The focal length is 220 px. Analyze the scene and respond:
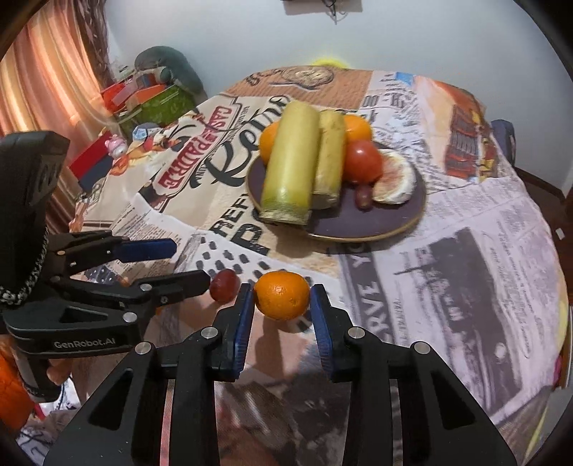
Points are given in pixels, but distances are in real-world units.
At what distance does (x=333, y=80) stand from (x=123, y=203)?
51.7 centimetres

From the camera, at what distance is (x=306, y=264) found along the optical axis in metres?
0.18

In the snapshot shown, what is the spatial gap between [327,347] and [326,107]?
41.9 centimetres

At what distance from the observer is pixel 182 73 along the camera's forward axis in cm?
108.6

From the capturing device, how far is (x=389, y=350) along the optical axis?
65mm

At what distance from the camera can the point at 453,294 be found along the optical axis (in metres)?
0.13

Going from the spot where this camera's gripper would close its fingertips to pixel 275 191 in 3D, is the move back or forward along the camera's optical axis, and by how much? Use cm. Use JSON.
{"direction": "forward", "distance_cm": 2.5}

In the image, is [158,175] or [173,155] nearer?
[158,175]

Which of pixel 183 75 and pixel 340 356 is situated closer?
pixel 340 356

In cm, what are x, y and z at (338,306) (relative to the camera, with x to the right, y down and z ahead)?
(4.2, 4.9, 15.0)

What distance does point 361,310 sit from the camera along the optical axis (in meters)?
0.14

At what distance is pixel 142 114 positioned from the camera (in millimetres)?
1055

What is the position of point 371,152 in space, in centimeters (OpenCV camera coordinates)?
(9.1, -8.4, 19.6)

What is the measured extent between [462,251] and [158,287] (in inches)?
9.48

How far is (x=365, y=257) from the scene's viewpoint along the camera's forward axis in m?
0.17

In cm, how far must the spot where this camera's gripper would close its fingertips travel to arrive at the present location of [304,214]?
6.0

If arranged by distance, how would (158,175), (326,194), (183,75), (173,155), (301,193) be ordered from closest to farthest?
(301,193) → (326,194) → (158,175) → (173,155) → (183,75)

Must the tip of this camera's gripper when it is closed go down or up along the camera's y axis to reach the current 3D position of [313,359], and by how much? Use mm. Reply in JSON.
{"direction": "down", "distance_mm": 44}

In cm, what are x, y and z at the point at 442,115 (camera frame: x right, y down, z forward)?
(28.3, -21.4, 26.4)

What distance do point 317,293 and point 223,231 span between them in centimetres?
13.3

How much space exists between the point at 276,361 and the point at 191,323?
7.5cm

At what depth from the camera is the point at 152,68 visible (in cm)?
100.2

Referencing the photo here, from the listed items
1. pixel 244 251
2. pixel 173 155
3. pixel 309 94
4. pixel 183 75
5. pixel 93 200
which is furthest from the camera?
pixel 183 75

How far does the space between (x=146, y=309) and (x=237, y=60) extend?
151.0 centimetres

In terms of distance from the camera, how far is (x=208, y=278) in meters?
0.14

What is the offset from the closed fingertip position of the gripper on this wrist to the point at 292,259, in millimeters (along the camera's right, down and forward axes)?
(9, -18, 53)

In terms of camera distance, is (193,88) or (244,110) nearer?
(244,110)
